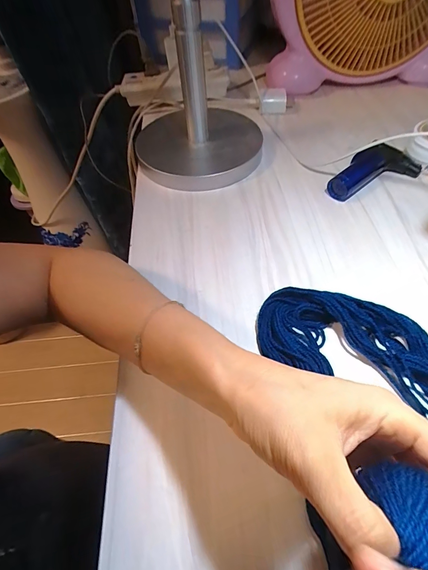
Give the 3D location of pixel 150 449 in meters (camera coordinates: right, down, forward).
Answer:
(-0.046, 0.119, 0.231)

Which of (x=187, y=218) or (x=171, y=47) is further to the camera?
(x=171, y=47)

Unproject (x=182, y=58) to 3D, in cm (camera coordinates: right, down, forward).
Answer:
(-3.7, -26.4, 36.1)

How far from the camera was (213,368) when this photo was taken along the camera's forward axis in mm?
171

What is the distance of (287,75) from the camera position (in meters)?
0.524

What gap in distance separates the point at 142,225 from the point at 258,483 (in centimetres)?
28.3

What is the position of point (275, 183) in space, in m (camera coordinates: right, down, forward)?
(0.078, -0.131, 0.399)

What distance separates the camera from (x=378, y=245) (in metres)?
0.339

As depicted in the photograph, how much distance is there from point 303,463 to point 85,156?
72.3 cm

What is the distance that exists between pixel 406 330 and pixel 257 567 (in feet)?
0.647

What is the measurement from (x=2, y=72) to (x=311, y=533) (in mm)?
891

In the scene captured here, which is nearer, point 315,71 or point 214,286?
point 214,286

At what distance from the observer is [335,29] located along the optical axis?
479 mm

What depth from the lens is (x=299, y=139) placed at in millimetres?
474

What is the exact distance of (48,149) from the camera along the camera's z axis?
0.682 meters

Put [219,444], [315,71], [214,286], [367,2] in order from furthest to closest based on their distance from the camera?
1. [315,71]
2. [367,2]
3. [214,286]
4. [219,444]

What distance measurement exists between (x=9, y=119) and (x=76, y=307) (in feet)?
1.938

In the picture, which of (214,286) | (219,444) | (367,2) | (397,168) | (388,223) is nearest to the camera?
(219,444)

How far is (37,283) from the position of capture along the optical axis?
0.863 feet

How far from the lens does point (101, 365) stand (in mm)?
1128

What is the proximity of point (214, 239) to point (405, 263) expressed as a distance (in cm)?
20.3

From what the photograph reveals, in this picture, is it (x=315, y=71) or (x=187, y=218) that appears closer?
(x=187, y=218)

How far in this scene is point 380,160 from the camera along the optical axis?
1.264 feet
